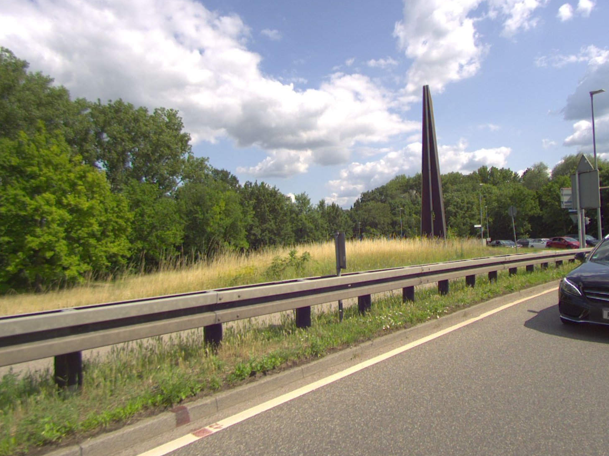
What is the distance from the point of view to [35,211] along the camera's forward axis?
36616mm

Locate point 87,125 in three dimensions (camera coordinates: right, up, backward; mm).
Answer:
(-32705, 14953, -65084)

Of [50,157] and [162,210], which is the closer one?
[50,157]

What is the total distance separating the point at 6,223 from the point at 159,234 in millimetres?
16214

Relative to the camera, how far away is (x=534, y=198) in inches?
2738

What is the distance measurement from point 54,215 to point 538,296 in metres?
38.4

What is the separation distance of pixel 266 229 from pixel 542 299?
2500 inches

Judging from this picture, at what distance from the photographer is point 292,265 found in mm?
13301

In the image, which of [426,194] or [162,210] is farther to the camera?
[162,210]

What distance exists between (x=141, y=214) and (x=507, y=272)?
47.0 m

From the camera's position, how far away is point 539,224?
2873 inches

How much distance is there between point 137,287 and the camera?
10420 mm

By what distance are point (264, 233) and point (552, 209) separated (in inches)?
1817

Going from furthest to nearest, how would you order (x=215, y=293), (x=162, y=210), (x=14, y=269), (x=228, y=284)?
(x=162, y=210), (x=14, y=269), (x=228, y=284), (x=215, y=293)

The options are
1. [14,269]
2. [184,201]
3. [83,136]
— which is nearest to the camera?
[14,269]

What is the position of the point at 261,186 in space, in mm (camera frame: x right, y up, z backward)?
(-7508, 7123, -74938)

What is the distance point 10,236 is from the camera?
37.4m

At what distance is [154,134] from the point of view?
70701mm

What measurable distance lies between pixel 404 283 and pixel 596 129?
20.1 meters

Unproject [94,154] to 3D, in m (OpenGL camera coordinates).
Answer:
(-33.47, 11.42, -68.61)

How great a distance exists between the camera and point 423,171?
98.4 feet

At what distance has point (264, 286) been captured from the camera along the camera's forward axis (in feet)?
35.8
